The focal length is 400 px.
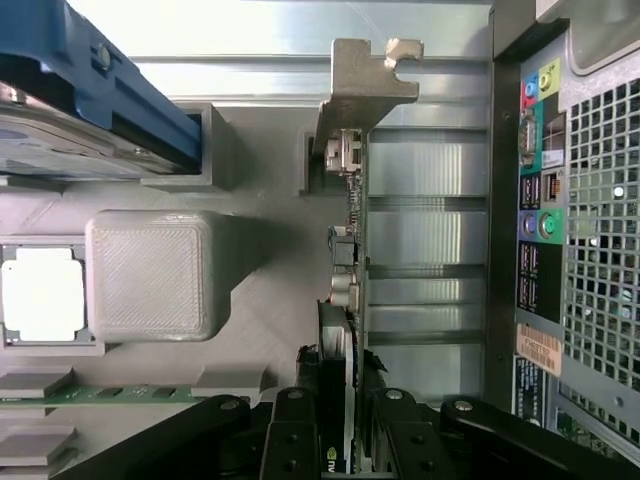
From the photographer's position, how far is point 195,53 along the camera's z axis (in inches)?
8.78

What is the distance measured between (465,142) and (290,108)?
0.340 feet

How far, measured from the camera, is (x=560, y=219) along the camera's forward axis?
0.18 m

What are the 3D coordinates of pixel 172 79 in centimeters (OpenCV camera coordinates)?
(-8.4, -9.4, 22.4)

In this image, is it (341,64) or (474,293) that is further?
(474,293)

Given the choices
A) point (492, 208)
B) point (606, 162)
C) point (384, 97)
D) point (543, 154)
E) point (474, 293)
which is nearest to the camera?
point (384, 97)

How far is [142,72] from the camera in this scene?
223 millimetres

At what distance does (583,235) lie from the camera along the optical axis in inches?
6.51

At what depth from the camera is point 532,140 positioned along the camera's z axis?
198 millimetres

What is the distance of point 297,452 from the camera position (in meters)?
0.08

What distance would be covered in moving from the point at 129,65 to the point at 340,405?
0.12 m

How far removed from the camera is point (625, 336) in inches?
5.67

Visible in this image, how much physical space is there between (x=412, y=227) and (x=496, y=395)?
107 millimetres

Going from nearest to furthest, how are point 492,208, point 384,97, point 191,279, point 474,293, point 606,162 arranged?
point 191,279 → point 384,97 → point 606,162 → point 492,208 → point 474,293

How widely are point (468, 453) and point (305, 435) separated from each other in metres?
0.04

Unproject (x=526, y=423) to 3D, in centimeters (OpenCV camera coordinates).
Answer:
(5.0, 4.3, 9.3)

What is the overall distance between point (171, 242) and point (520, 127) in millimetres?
194

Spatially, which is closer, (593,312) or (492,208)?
(593,312)

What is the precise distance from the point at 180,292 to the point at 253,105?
16.9 centimetres

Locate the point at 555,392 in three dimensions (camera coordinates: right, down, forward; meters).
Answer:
(0.130, 0.081, 0.214)

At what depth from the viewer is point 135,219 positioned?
0.272ft

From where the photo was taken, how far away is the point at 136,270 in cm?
8.2

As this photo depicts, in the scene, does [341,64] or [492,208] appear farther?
[492,208]
